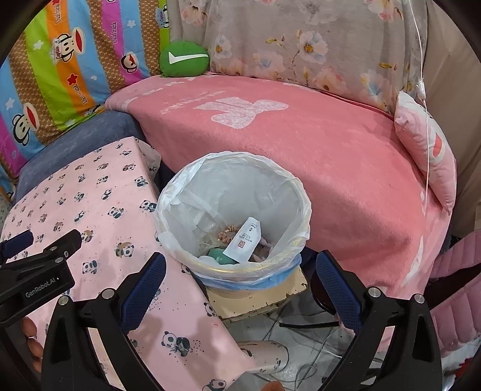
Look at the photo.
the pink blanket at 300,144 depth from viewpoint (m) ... 0.387
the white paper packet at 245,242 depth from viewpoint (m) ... 0.421
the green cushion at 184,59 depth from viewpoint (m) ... 0.927
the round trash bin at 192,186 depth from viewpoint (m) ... 0.356
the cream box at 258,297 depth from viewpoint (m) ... 0.429
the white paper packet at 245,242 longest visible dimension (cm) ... 10.6
